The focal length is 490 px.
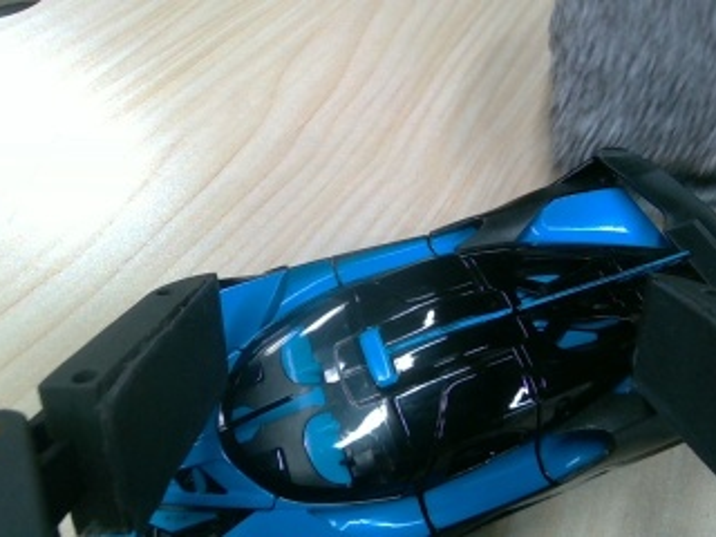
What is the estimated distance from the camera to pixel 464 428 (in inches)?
3.48

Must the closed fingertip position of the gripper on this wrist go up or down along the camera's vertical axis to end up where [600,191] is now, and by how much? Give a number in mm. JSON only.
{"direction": "up", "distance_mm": 27}

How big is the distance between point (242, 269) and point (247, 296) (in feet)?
0.117

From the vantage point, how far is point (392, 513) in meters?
0.086

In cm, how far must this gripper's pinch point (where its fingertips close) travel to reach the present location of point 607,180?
5.8

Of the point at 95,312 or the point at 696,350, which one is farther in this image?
the point at 95,312

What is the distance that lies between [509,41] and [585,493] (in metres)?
0.183

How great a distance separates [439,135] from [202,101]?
0.293 feet

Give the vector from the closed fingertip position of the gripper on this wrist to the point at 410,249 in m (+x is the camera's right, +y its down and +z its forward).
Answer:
(-0.003, -0.012, 0.005)

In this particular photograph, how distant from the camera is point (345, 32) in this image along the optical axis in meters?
0.211

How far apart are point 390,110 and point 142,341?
0.140m

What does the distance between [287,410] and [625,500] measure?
0.080 m

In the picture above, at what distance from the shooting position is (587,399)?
0.093 meters

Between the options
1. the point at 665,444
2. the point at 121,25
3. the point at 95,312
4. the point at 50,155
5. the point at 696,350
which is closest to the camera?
the point at 696,350

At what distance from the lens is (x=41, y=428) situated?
0.063 meters

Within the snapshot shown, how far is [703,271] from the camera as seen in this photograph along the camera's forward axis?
105 millimetres

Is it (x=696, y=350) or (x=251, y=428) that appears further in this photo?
(x=251, y=428)

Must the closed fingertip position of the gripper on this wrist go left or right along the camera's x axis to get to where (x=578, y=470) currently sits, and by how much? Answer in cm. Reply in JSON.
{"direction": "right", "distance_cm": 2.7}

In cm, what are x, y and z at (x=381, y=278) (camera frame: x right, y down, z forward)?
(0.5, 0.2, 10.9)

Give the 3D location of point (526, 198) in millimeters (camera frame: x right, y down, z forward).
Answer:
(43, -18, 123)

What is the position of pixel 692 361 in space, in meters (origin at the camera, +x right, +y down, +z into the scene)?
(0.051, 0.014, 0.071)

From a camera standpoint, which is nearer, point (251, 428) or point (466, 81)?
point (251, 428)

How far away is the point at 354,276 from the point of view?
0.114m

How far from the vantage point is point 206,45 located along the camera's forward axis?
0.669 feet

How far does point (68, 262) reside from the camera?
144 mm

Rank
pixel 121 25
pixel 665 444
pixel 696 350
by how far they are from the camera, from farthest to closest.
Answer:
pixel 121 25 → pixel 665 444 → pixel 696 350

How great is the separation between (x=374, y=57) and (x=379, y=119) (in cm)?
3.9
